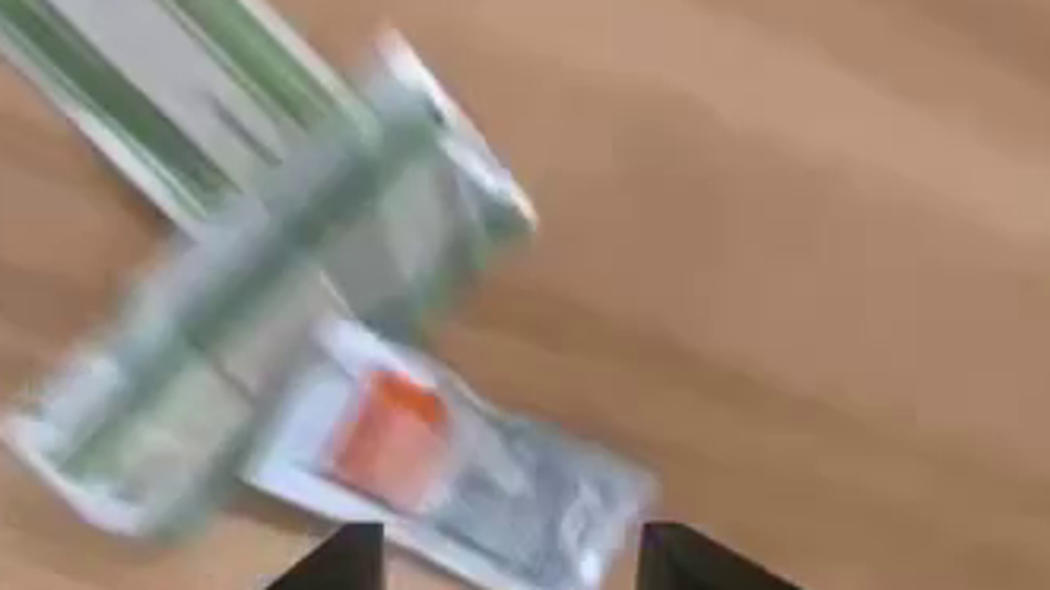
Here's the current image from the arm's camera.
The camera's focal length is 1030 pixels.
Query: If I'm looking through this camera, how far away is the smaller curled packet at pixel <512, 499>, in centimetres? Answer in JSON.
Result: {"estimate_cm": 18.0}
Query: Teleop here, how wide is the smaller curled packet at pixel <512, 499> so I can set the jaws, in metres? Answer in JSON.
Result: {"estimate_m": 0.029}
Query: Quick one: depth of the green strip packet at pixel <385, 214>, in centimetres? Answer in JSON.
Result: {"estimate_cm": 16.7}
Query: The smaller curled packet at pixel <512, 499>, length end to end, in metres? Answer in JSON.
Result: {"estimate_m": 0.065}
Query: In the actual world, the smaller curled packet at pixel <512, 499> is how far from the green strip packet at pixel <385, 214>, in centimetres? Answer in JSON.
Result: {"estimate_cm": 5.4}
